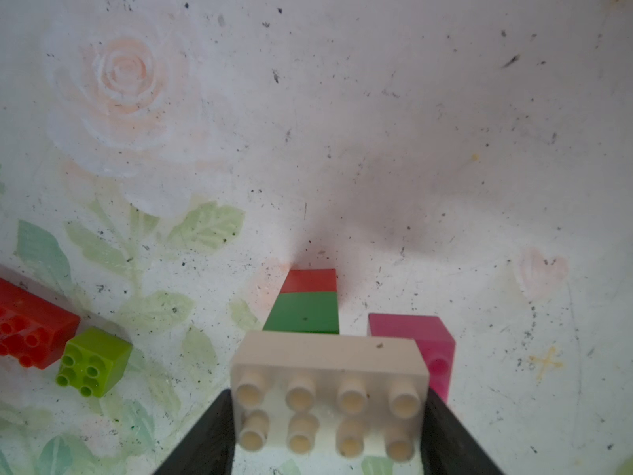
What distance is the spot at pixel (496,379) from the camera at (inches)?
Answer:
The camera is 7.5in from the spot at pixel (496,379).
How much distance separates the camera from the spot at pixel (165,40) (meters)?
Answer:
0.161m or so.
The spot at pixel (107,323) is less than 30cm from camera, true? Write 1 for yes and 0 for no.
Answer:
1
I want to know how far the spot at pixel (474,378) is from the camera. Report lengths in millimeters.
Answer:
It's 191mm away.
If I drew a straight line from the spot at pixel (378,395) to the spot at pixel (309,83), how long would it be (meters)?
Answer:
Close to 0.155m.
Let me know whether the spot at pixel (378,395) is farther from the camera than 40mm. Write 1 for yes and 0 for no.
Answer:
1
